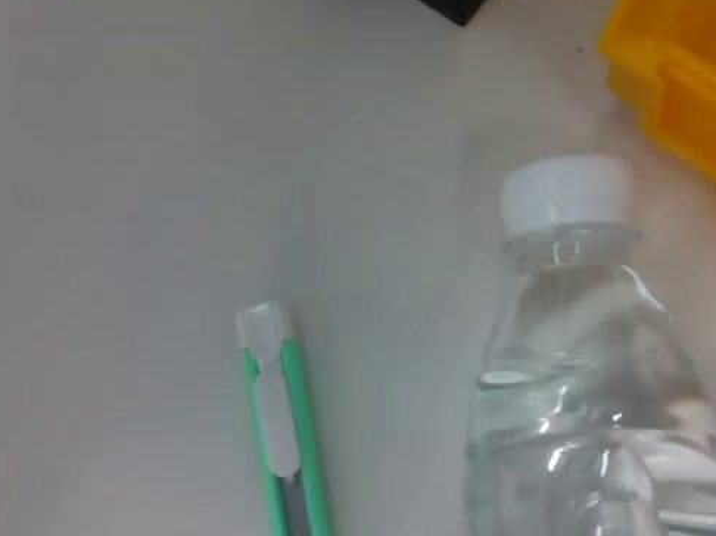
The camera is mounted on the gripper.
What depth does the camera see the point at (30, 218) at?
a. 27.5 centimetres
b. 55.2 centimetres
a.
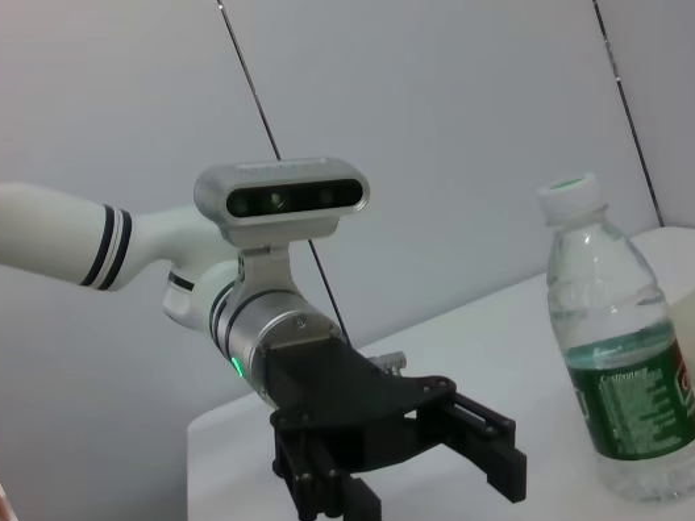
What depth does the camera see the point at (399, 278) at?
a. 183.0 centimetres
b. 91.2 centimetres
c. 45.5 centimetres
b.
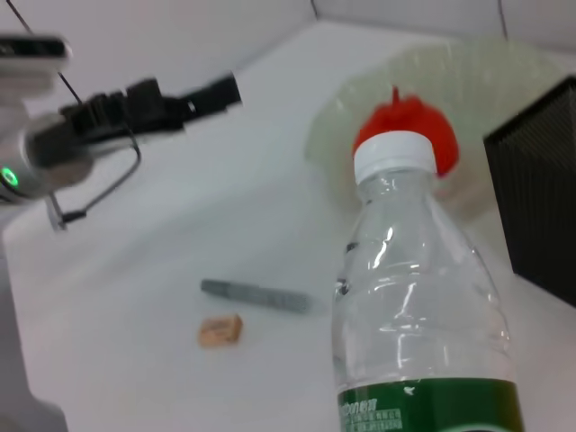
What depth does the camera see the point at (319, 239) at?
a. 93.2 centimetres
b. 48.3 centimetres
b.
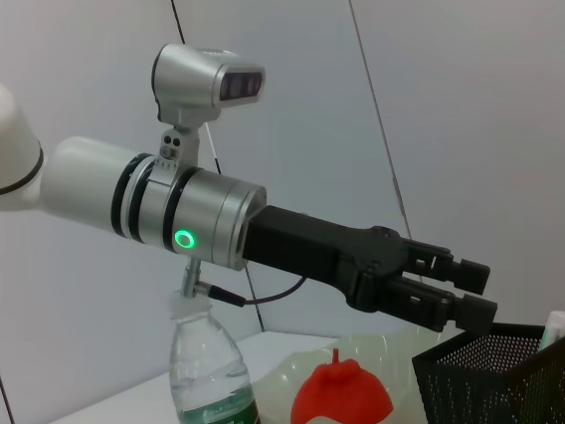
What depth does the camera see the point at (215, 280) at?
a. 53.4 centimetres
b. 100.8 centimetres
b.
